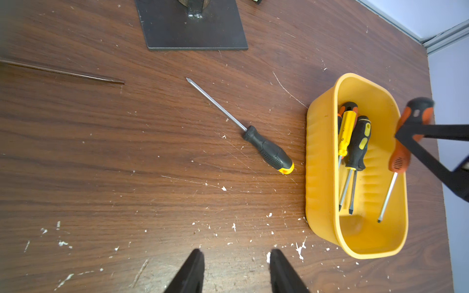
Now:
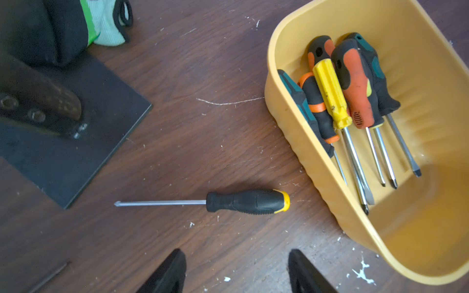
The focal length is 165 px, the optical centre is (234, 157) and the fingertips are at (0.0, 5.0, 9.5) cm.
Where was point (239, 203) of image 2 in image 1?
[267, 146]
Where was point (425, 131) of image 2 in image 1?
[370, 195]
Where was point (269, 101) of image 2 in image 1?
[312, 110]
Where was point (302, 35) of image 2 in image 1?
[348, 93]
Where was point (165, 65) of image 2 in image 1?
[267, 37]
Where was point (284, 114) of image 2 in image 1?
[321, 119]
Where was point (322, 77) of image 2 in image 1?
[347, 119]
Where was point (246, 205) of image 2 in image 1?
[270, 150]
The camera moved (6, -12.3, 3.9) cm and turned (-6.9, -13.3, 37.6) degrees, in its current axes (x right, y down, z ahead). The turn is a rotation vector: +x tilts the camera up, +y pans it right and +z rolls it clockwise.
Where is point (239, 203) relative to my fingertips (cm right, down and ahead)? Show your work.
In image 1: (267, 146)
Lens distortion: small
Corrected for the turn = (267, 146) rotated by (6.9, 13.3, -37.6) degrees = (286, 93)
Parallax in y = 93 − 203 = -110 px
Pixels from centre = 93 − 157 = -64 px
Depth = (focal length × move down − pixels from centre × move ahead) ÷ parallax = (165 × (-12.3) − (-64) × 3.9) ÷ (-110) = (-2029.5 − (-249.6)) ÷ (-110) = -1779.9 ÷ (-110) = 16.2 cm
Right of the camera ≈ 0.5 cm
Down from the camera ≈ 4.2 cm
Offset = (right, down, depth) − fingertips = (0.5, 4.2, 16.2) − (0.0, 5.0, 9.5) = (0.5, -0.8, 6.7) cm
Between the fingers? no
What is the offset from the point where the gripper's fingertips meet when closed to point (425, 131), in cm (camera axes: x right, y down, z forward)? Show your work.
In image 1: (370, 195)
Lens distortion: small
Corrected for the turn = (370, 195) rotated by (6.9, 13.3, -37.6) degrees = (438, 52)
Parallax in y = 52 − 131 = -79 px
Pixels from centre = 52 − 157 = -105 px
Depth = (focal length × move down − pixels from centre × move ahead) ÷ parallax = (165 × (-12.3) − (-105) × 3.9) ÷ (-79) = (-2029.5 − (-409.5)) ÷ (-79) = -1620 ÷ (-79) = 20.5 cm
Right of the camera = (x − centre x) × depth ÷ focal length = (425 − 234) × 20.5 ÷ 165 = 23.7 cm
Down from the camera = (y − centre y) × depth ÷ focal length = (131 − 157) × 20.5 ÷ 165 = -3.2 cm
Offset = (right, down, depth) − fingertips = (23.7, -3.2, 20.5) − (0.0, 5.0, 9.5) = (23.7, -8.2, 11.0) cm
Between the fingers? no
